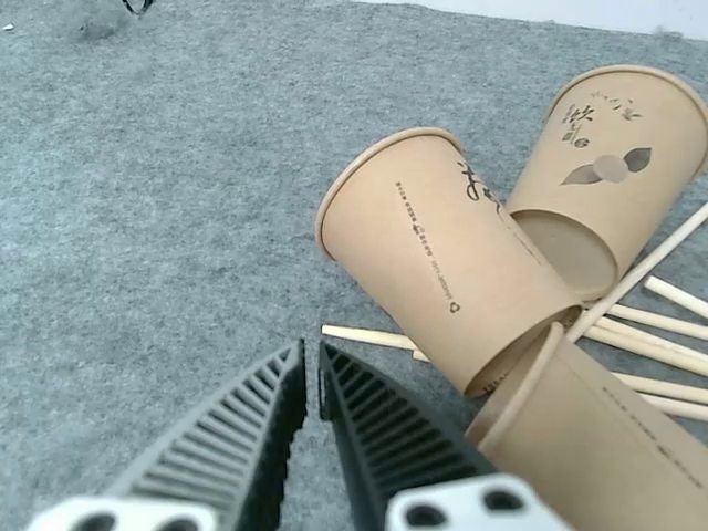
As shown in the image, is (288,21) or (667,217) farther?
(288,21)

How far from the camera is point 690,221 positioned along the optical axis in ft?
0.843

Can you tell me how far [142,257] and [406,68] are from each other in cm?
21.9

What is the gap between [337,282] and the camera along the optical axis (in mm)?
235

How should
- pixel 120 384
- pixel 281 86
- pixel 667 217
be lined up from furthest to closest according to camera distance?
pixel 281 86 → pixel 667 217 → pixel 120 384

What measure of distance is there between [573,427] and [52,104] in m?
0.351

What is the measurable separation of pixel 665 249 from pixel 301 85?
236 millimetres

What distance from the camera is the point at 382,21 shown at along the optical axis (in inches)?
15.23

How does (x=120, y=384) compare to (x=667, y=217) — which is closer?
(x=120, y=384)

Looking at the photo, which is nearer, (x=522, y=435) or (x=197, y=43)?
(x=522, y=435)

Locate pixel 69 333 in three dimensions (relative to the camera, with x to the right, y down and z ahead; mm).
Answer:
(-124, 30, 219)

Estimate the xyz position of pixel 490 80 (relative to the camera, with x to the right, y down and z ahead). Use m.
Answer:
(0.093, -0.125, 0.338)

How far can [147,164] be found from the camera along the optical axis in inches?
11.31

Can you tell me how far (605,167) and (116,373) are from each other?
21.4 cm

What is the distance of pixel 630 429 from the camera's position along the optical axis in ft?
0.407

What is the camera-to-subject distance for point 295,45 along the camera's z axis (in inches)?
14.42

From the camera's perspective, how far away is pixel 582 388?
5.11 inches

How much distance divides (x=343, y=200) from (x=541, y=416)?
0.100m

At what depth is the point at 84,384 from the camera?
8.06 inches

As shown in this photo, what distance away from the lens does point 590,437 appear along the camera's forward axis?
123 mm

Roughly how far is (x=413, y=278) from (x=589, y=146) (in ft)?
0.314

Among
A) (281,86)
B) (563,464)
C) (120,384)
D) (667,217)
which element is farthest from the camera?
(281,86)

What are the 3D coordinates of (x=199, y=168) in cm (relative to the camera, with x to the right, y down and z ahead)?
(-8.7, -5.5, 28.5)
